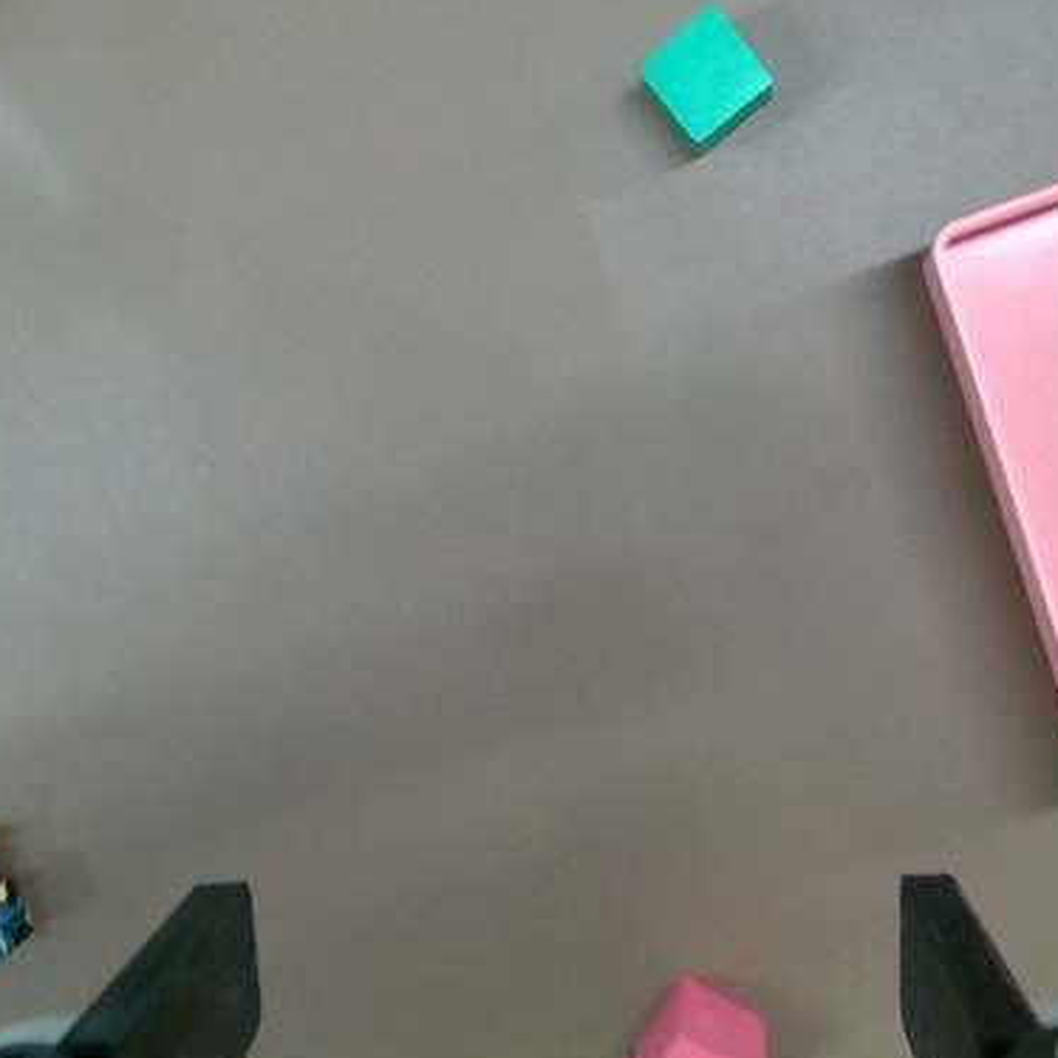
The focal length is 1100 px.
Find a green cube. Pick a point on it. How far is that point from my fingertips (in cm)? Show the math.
Where the fingertips would meet: pixel (579, 892), depth ~ 16.4 cm
Green cube: pixel (705, 72), depth ~ 53.8 cm
Ahead = object depth - fingertip depth = 53.8 - 16.4 = 37.4 cm
Right of the fingertips ~ 3.7 cm
Down from the fingertips ~ -26.8 cm
Distance = sqrt(ahead**2 + right**2 + down**2) = sqrt(37.4**2 + 3.7**2 + (-26.8)**2) = 46.2 cm
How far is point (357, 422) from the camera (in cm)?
63.5
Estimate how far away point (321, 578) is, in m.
0.655
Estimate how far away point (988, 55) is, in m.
0.571
